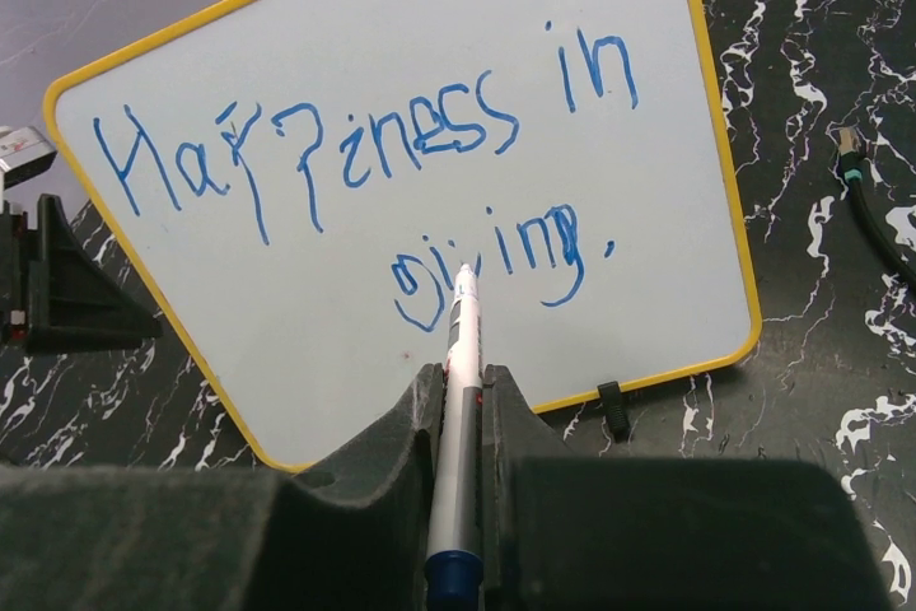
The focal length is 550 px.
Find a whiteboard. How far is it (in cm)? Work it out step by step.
Location: (319, 149)
Endpoints: (135, 265), (723, 125)
Size in the image = sqrt((723 - 135)^2 + (265 - 125)^2) = 604 px
Actual size: about 33.5 cm
Distance = focal length * actual size / size in the image = 550 * 33.5 / 604 = 30.5 cm
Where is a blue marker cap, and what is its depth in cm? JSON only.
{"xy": [447, 565], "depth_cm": 7.6}
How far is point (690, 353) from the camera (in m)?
0.33
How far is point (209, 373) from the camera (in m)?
0.36
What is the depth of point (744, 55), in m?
0.47
